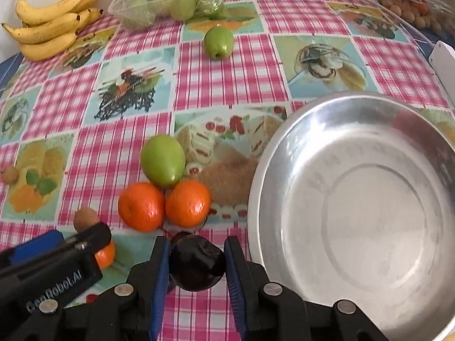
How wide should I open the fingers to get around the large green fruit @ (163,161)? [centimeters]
Around 3.8 centimeters, I'd say.
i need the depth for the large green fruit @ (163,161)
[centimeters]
19.5 centimeters from the camera.
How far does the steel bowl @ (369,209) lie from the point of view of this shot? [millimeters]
About 172 millimeters from the camera.
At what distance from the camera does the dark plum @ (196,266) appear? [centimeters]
Estimated at 10.8 centimeters.
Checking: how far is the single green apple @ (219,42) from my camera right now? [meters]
It's 0.249 meters away.
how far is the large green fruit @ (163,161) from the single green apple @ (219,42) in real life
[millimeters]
About 160 millimeters apart.
